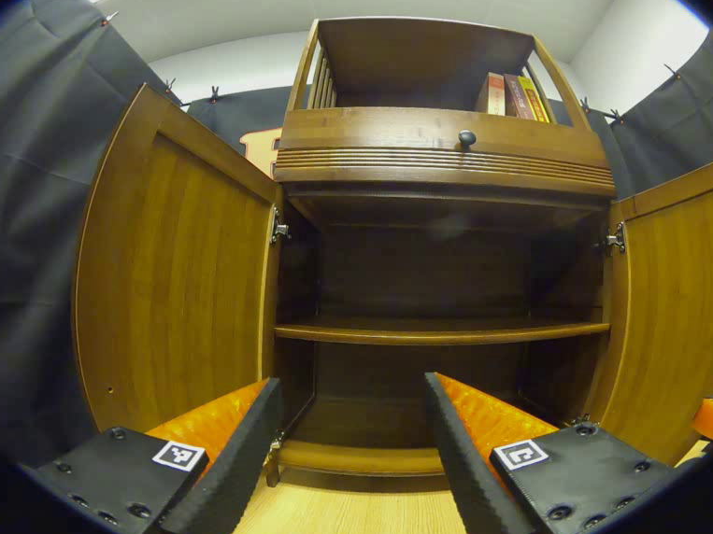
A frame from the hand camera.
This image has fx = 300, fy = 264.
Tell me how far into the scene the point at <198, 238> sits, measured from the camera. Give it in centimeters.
26.0 cm
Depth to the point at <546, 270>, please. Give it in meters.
0.608 m
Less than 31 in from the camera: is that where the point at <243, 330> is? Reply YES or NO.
YES
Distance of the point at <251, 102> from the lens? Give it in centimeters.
104.1 cm
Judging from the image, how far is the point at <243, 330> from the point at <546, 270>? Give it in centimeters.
64.8 cm
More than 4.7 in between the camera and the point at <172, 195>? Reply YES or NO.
YES
